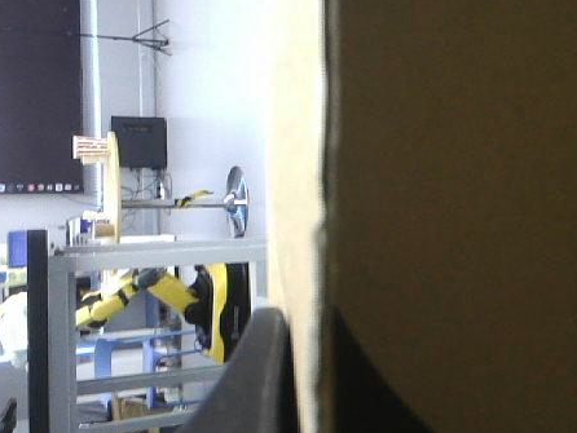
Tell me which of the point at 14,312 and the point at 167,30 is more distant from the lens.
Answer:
The point at 167,30.
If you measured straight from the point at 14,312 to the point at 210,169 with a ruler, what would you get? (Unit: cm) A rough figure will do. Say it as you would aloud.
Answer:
Two hundred twenty centimetres.
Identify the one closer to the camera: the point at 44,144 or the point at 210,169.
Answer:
The point at 210,169.
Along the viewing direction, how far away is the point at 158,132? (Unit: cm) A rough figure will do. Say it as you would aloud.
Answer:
Five hundred forty centimetres.
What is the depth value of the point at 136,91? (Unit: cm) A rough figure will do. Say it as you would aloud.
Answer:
Five hundred forty-nine centimetres.
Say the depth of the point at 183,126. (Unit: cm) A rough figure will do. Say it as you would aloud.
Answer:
Four hundred ninety-two centimetres.
